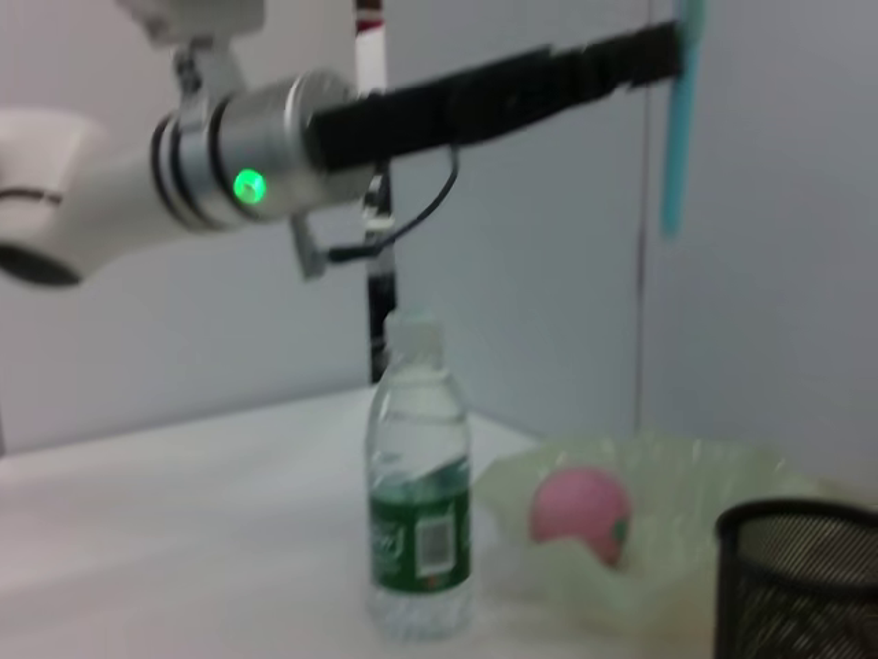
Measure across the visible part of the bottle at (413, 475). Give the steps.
Real span ≈ 5.5 cm
Endpoints: (368, 476), (470, 475)
Span in the image = √((470 - 368)² + (476 - 475)²) = 102 px
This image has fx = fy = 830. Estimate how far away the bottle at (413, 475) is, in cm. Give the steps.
Depth = focal length × real span / span in the image = 830 × 5.5 / 102 = 44.8 cm
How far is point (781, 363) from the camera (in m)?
0.55
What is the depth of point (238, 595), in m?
0.52
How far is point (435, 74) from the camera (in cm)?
84.0
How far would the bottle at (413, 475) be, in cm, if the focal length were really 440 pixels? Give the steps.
Depth = focal length × real span / span in the image = 440 × 5.5 / 102 = 23.7 cm
